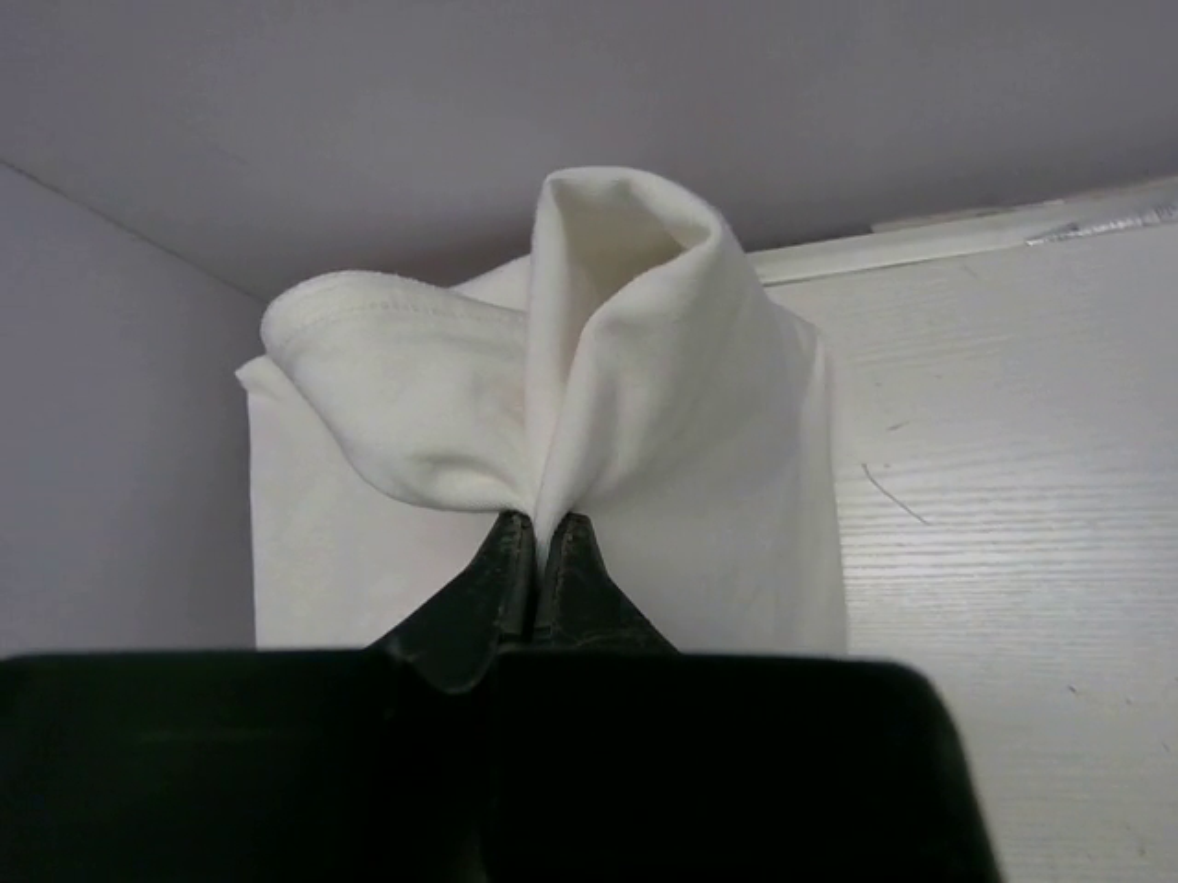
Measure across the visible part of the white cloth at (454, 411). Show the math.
Real size ≈ 30.6 cm
Opposite edges: (251, 411), (827, 411)
Apparent size = 827 - 251 = 576 px
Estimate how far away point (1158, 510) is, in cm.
29.3
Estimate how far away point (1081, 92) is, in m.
0.283
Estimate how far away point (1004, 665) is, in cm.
30.0
